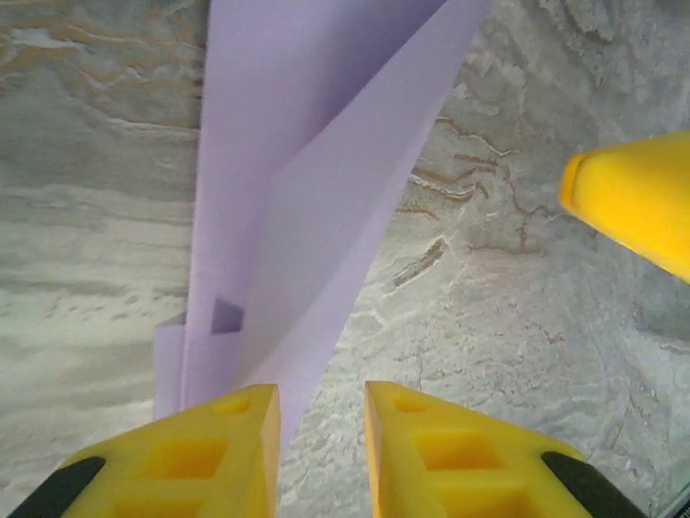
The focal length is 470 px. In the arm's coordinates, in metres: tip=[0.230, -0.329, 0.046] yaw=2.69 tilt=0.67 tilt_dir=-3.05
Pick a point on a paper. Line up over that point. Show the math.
Paper: pixel (339, 41)
Where the gripper would land: (247, 355)
Offset right in the picture: about 0.027 m
Offset up in the picture: about 0.081 m
Picture right, in the arm's axes = (cos(yaw), sin(yaw)) = (cos(2.69), sin(2.69)) = (-0.900, 0.436)
Picture up, in the arm's axes = (-sin(yaw), cos(yaw)) = (-0.436, -0.900)
Move = offset right * picture right + offset up * picture up = 0.027 * (-0.900, 0.436) + 0.081 * (-0.436, -0.900) = (-0.060, -0.061) m
New position = tip + move = (0.230, -0.329) + (-0.060, -0.061) = (0.170, -0.390) m
Length of the move = sqrt((-0.060)^2 + (-0.061)^2) = 0.086 m
Lined up before the move (within 0.02 m)? 0.086 >= 0.02, so no
